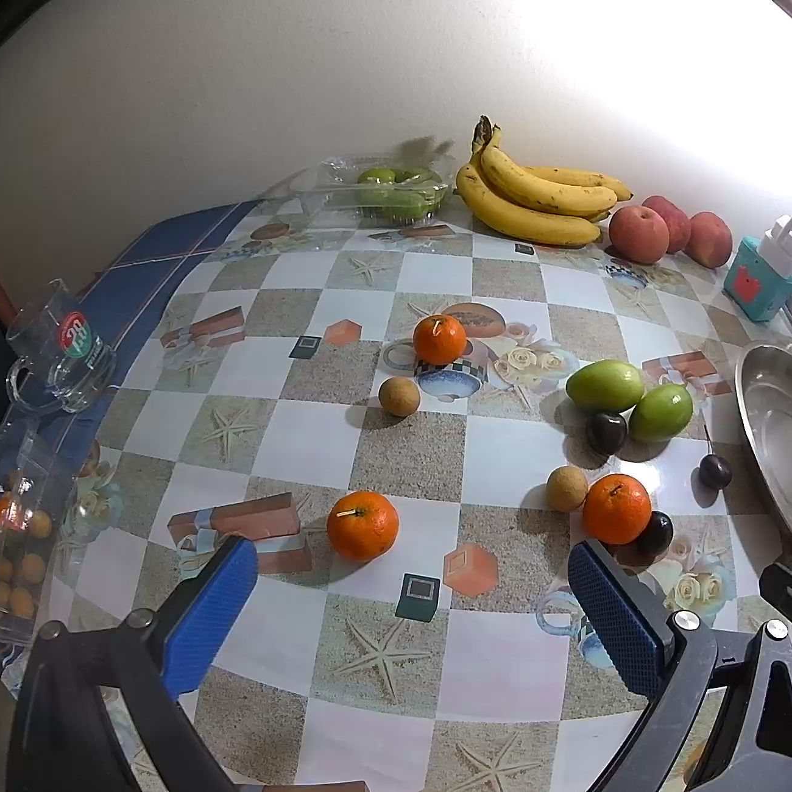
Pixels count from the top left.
how far the tangerine located at (x=364, y=521) from the small tan fruit located at (x=567, y=485)
Reply in plain English.
Straight line: 112mm.
How wide is the tangerine located at (x=364, y=521), so I know how far to open the claw? Reply in plain English.
Best guess: 37mm.
